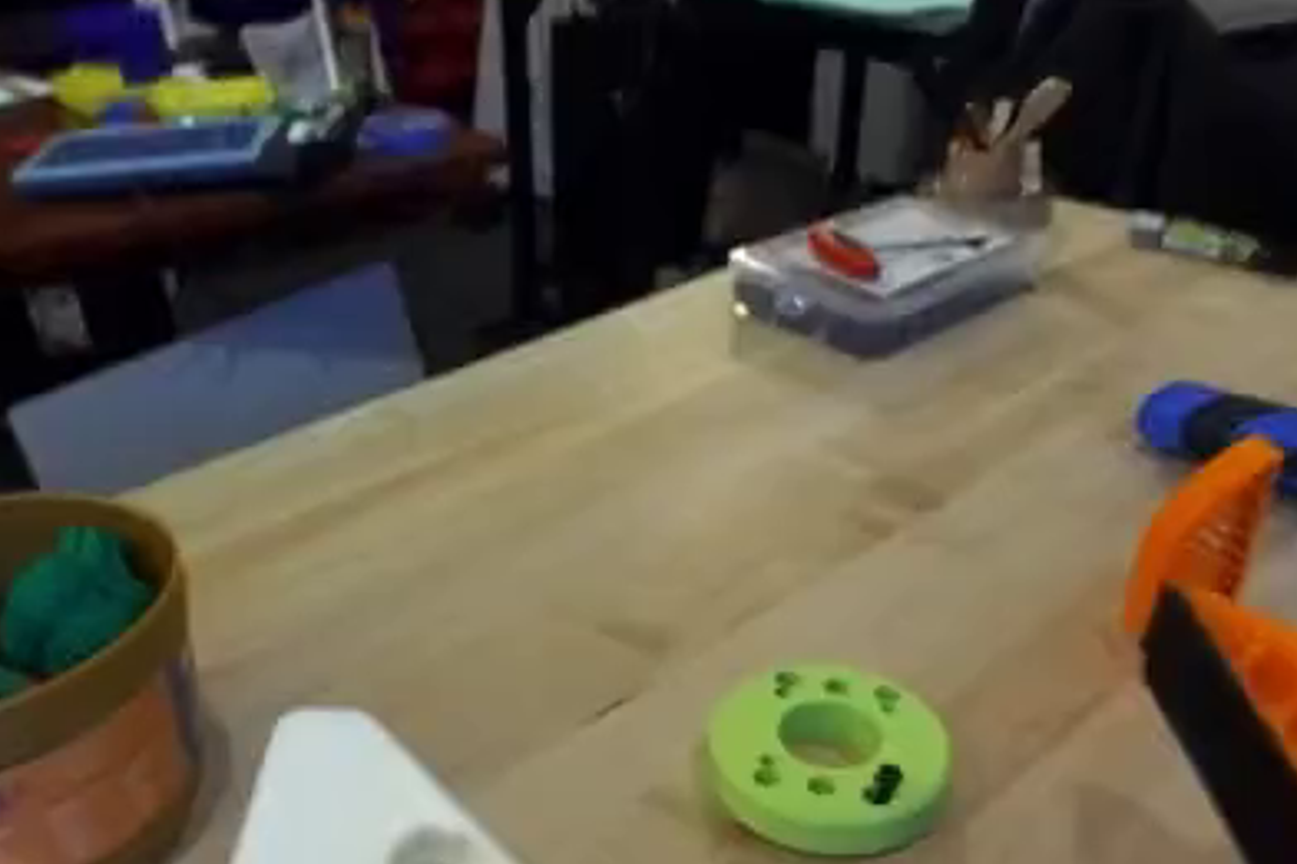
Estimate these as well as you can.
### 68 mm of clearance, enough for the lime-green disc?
No.

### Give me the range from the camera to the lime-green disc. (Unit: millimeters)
466

